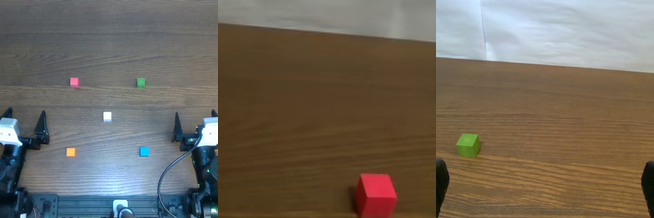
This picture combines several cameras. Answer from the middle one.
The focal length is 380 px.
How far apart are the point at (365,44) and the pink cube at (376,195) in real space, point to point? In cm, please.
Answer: I'd say 37.6 centimeters.
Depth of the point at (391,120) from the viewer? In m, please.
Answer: Around 0.468 meters.
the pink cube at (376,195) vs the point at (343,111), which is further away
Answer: The point at (343,111), by depth.
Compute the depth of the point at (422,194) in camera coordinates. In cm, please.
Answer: I'd say 37.0 centimeters.
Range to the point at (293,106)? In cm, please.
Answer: Estimated at 45.4 centimeters.
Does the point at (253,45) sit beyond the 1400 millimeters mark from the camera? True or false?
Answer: False.
